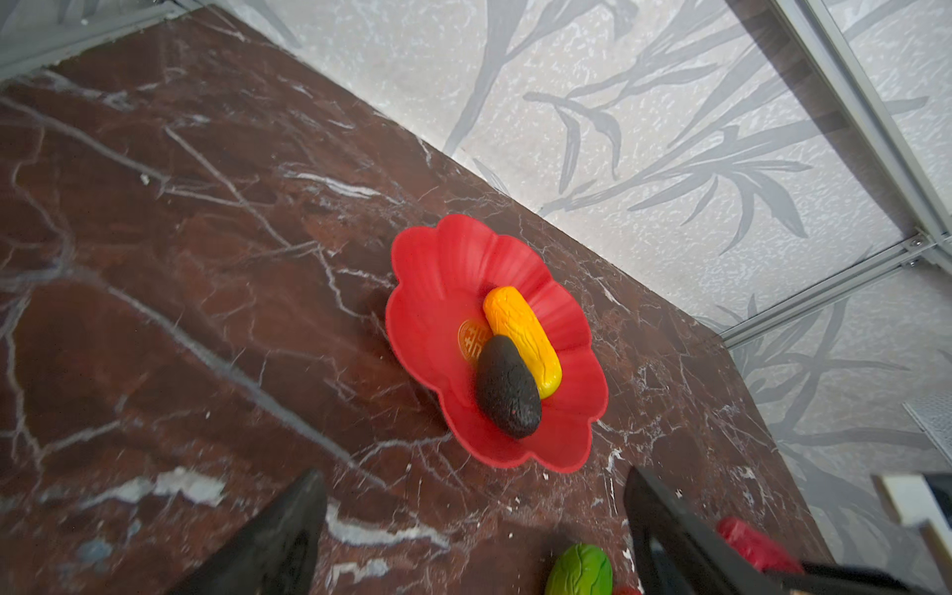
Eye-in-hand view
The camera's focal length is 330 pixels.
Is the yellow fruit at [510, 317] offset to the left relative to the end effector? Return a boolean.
false
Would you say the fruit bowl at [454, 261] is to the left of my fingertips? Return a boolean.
true
